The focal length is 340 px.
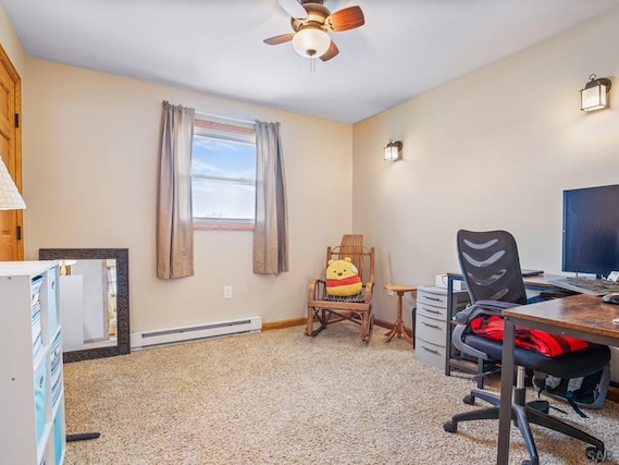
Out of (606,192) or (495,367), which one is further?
(495,367)

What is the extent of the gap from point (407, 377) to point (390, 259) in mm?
1511

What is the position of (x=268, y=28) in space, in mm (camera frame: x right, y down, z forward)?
(-285, -1387, 2339)

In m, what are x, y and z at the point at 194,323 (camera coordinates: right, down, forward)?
(-1.13, 0.89, 3.32)

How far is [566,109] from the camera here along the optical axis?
2.38 m

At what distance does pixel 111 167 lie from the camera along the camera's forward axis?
2983mm

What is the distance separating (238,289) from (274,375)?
125cm

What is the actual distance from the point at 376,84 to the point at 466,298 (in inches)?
80.1

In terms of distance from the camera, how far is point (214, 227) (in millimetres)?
3463

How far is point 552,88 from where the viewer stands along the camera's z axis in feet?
8.07

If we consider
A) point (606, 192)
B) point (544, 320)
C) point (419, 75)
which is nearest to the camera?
point (544, 320)

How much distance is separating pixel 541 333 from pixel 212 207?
288 centimetres

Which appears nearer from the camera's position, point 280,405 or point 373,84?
point 280,405

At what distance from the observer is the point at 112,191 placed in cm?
299

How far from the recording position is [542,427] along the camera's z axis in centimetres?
187

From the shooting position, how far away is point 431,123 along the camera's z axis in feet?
11.0

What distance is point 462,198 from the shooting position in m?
3.08

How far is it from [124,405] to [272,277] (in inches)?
76.9

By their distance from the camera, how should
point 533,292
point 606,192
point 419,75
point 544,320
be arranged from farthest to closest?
point 419,75
point 533,292
point 606,192
point 544,320

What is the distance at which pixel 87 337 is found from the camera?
9.21ft

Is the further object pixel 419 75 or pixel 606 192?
pixel 419 75

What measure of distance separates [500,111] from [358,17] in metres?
1.52

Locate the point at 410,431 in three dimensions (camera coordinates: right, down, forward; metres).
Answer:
(0.53, 1.04, 1.82)
